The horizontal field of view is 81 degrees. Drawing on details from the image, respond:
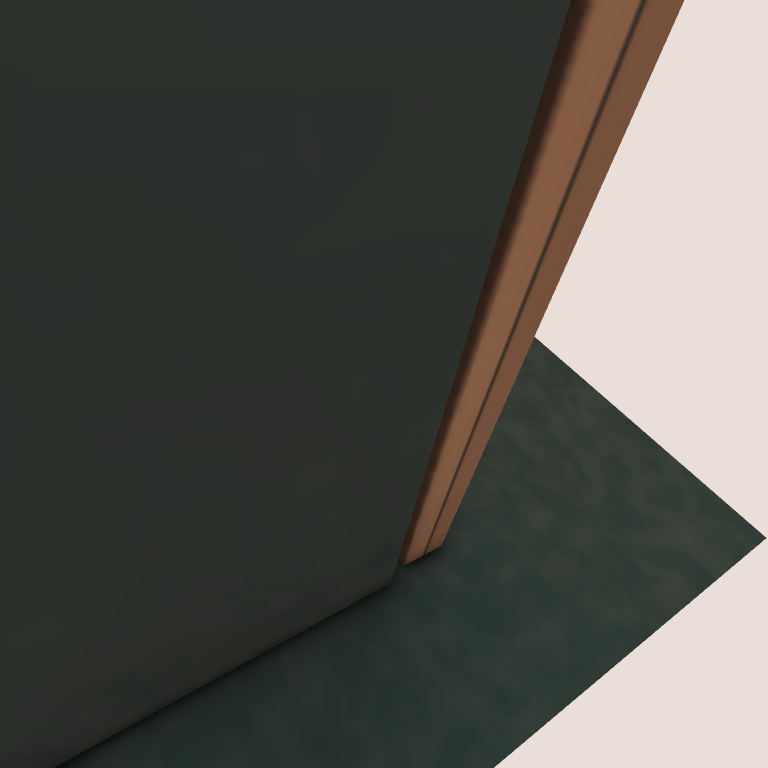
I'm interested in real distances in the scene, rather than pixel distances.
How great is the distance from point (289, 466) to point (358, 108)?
0.185 metres

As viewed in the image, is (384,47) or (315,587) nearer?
(384,47)

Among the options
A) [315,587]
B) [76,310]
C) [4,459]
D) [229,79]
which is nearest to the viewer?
[229,79]

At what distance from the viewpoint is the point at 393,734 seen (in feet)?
1.410

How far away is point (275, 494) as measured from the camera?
0.273 metres

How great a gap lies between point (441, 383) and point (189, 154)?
0.192m

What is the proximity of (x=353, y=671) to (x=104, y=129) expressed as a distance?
0.502m

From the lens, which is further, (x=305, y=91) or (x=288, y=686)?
(x=288, y=686)

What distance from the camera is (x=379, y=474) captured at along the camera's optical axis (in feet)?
1.067

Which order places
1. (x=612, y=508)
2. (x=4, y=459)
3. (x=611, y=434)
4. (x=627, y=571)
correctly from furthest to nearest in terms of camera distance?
(x=611, y=434) > (x=612, y=508) > (x=627, y=571) > (x=4, y=459)

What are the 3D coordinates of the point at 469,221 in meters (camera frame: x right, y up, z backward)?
(0.039, 0.073, -0.203)

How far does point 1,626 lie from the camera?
0.744ft

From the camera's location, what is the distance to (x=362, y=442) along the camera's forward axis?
28.4 cm

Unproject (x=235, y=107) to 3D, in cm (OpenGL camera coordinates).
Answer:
(-4.2, 7.8, -12.7)

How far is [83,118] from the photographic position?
0.113 meters

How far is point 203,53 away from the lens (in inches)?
4.56

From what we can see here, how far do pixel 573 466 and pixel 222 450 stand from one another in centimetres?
59.4

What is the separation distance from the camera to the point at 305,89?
133mm

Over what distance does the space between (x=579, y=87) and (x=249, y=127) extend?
15.0 centimetres

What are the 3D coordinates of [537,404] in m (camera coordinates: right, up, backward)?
(0.261, -0.035, -0.766)

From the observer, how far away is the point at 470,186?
0.189 m

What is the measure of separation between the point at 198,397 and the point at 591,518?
1.940 ft

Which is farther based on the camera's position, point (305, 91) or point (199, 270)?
point (199, 270)
